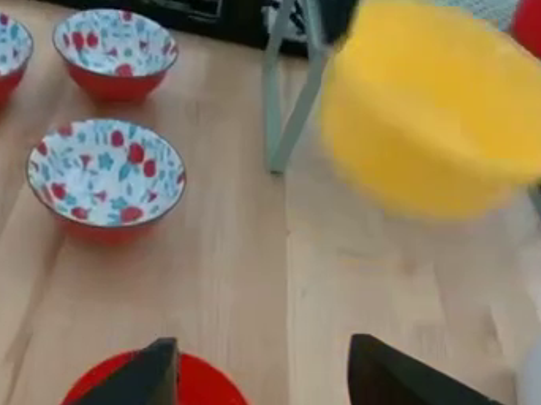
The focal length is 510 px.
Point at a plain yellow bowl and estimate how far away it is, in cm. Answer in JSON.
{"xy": [431, 144], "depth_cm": 19.0}
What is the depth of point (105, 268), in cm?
40.2
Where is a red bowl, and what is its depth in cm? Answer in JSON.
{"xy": [117, 49], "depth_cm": 54.2}
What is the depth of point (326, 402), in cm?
36.8
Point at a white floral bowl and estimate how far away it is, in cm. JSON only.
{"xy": [106, 171], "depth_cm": 44.1}
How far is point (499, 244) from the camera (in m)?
0.50
